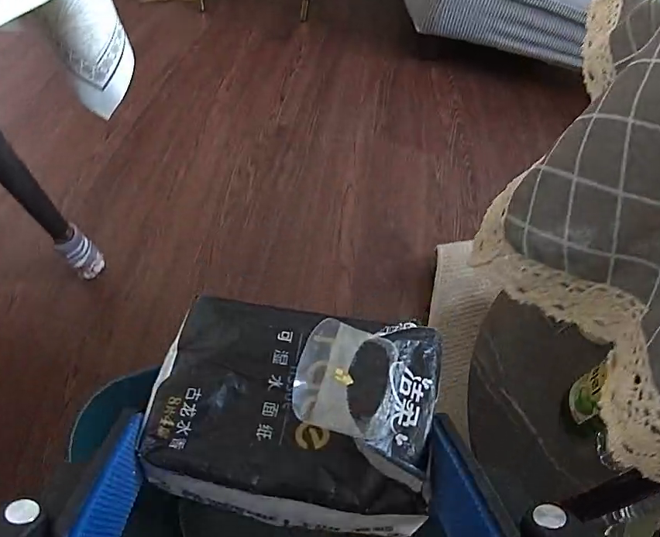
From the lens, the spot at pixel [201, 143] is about 84.0 centimetres away.
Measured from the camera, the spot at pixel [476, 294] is 66.6 centimetres away.
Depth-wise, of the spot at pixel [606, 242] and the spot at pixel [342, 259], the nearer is the spot at pixel [606, 242].
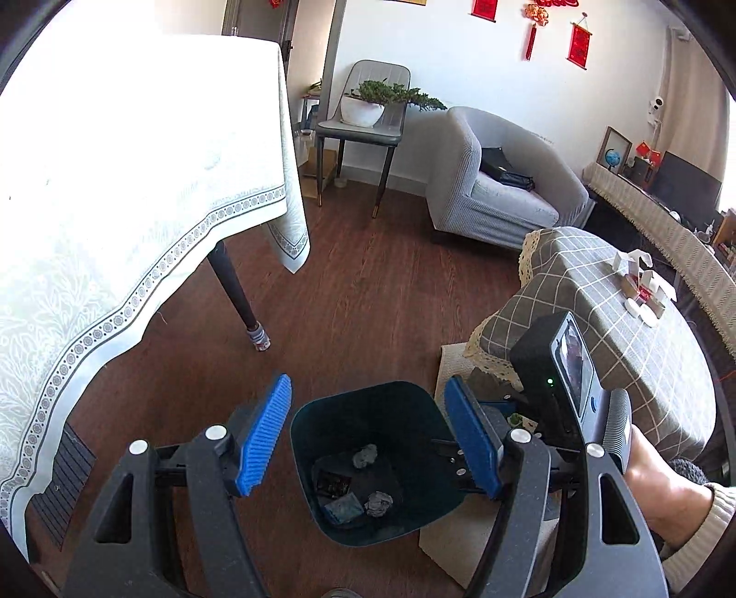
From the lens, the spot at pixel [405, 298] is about 99.9 centimetres away.
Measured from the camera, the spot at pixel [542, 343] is 14.0 centimetres away.
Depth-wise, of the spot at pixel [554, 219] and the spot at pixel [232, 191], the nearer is the spot at pixel [232, 191].
